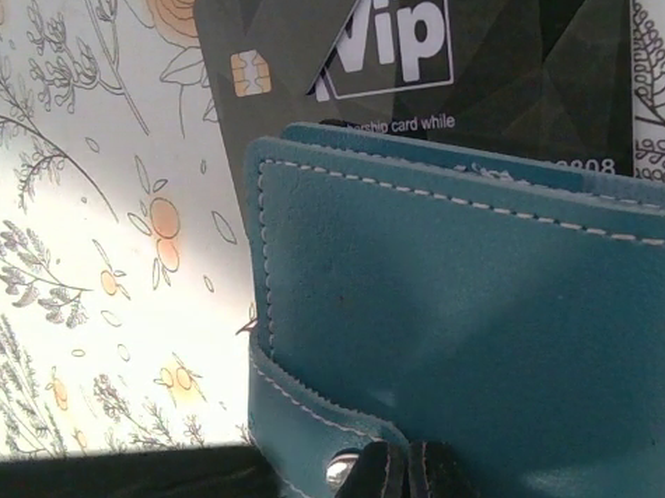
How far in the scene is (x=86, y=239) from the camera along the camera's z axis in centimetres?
19.4

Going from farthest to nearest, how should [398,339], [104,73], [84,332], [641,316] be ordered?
[84,332] → [104,73] → [398,339] → [641,316]

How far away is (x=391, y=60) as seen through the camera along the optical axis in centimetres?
10.0

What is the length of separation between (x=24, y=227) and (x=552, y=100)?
0.20 m

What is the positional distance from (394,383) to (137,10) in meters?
0.11

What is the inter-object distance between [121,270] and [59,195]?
0.04 m

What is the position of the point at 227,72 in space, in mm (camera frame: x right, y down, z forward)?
(-21, -37, 130)

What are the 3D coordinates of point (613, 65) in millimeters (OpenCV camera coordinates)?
(38, -25, 77)

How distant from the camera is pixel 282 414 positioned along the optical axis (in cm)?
11.0

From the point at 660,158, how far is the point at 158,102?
0.378 ft

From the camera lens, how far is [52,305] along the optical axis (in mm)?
224

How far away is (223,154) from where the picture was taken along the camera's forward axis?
0.454 feet

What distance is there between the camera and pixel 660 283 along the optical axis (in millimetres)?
63

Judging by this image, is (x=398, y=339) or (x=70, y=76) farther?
(x=70, y=76)

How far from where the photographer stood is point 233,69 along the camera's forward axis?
12.8 cm

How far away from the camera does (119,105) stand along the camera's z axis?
0.16 meters

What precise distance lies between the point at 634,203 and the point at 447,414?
40 millimetres

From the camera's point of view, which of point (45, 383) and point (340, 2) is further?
point (45, 383)

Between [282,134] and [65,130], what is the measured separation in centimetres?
10.0

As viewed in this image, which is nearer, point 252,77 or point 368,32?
point 368,32

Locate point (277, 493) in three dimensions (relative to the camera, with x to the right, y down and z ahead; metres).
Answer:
(-0.010, 0.045, 0.112)

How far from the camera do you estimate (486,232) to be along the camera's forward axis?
7.5 cm

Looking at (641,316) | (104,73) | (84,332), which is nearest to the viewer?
(641,316)
